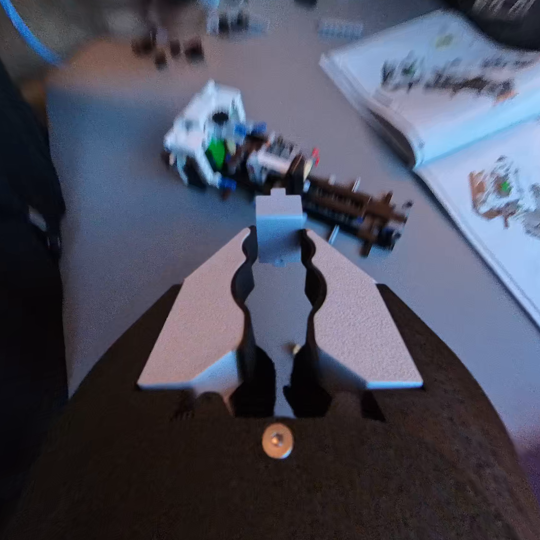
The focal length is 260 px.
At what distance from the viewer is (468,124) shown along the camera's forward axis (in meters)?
0.23

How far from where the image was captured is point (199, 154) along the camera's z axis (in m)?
0.20

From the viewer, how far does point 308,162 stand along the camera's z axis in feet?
0.68

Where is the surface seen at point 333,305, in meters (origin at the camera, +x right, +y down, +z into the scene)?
(0.021, 0.011, 0.085)

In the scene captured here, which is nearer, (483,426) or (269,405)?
(483,426)

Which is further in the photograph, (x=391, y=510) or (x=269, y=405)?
(x=269, y=405)

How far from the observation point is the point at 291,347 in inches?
8.30

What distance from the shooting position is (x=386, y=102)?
10.40 inches

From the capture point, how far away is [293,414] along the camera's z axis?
0.646ft

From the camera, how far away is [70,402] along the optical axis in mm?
64

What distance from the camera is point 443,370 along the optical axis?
0.213ft

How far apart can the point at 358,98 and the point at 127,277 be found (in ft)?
1.00

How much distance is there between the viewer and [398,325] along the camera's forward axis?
0.253ft

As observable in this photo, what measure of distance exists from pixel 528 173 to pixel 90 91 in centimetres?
48.8

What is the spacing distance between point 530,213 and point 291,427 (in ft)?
0.97

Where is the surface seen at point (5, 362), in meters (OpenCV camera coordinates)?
(-0.173, 0.060, 0.185)

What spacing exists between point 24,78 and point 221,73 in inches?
8.24

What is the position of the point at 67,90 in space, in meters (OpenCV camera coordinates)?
(-0.248, -0.223, 0.329)

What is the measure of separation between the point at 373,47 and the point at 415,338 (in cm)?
38.2

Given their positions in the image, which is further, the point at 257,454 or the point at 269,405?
the point at 269,405

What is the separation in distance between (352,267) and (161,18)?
0.923 ft
